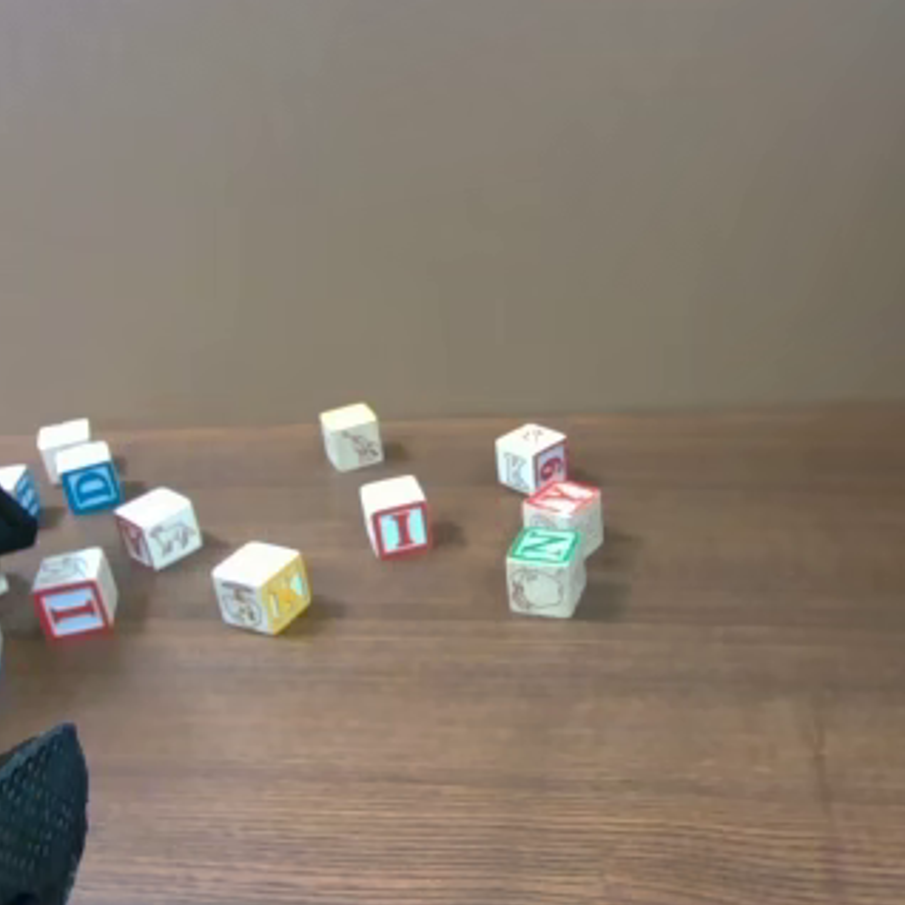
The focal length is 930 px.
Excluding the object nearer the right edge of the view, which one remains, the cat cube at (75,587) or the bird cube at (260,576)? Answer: The cat cube
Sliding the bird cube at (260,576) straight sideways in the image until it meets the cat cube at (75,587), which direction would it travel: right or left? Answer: Left
